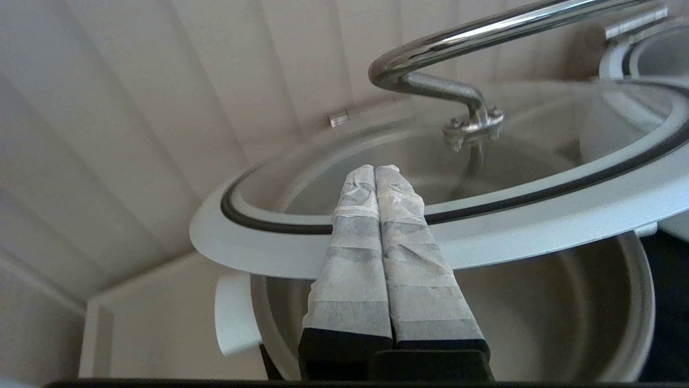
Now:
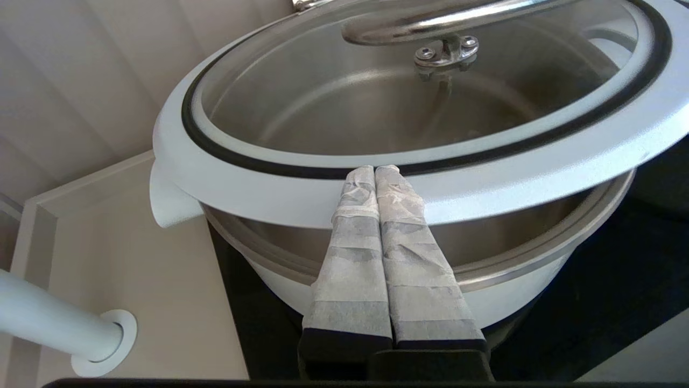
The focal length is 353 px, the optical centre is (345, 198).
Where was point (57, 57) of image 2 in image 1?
[131, 186]
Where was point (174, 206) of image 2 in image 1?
[236, 332]
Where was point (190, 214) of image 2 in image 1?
[250, 339]
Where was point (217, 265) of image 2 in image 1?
[265, 372]
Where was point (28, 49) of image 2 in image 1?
[110, 183]
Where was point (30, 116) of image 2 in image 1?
[103, 231]
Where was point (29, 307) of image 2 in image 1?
out of view
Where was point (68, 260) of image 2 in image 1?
[127, 360]
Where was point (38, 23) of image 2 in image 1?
[121, 164]
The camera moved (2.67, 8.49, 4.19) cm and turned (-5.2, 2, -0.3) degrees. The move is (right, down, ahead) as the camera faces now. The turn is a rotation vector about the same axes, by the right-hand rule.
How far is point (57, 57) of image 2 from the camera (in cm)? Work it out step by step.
In image 1: (131, 186)
Lens distortion: small
Without the rotation = (131, 186) rotated by (5.2, -2, 0.3) degrees = (112, 152)
Disparity in y = 152 - 57 = 95 px
Pixels from centre = 152 - 198 = -46 px
Depth = (focal length · move down - pixels from centre · move ahead) / disparity = (353 · 8.49 - (-46) · 4.19) / 95 = (2996.97 - (-192.74)) / 95 = 3189.71 / 95 = 33.6 cm
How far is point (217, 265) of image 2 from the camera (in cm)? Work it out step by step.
In image 1: (265, 372)
Lens distortion: small
Without the rotation = (265, 372) rotated by (5.2, -2, 0.3) degrees = (255, 335)
Disparity in y = 335 - 265 = 70 px
Pixels from centre = 335 - 198 = 137 px
Depth = (focal length · move down - pixels from centre · move ahead) / disparity = (353 · 8.49 - 137 · 4.19) / 70 = (2996.97 - 574.03) / 70 = 2422.94 / 70 = 34.6 cm
